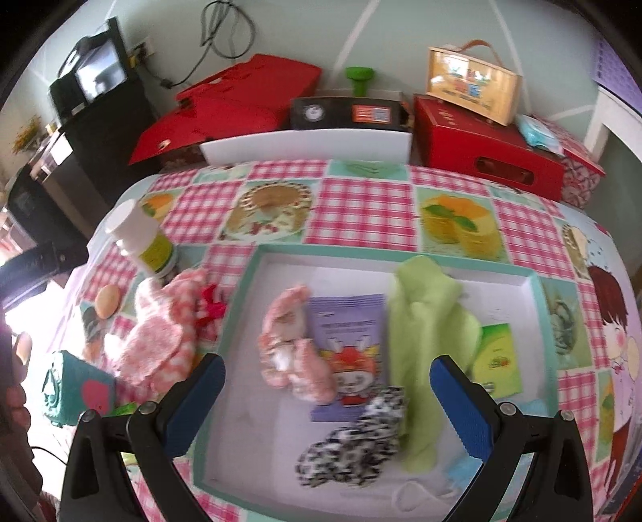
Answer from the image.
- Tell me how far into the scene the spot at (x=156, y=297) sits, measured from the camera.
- Its depth is about 20.3cm.
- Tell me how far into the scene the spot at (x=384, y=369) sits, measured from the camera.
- Its depth is about 17.6cm.
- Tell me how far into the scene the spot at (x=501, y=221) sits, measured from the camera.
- Its depth is about 26.0cm.
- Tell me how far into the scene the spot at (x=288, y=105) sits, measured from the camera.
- Its depth is about 34.5cm.
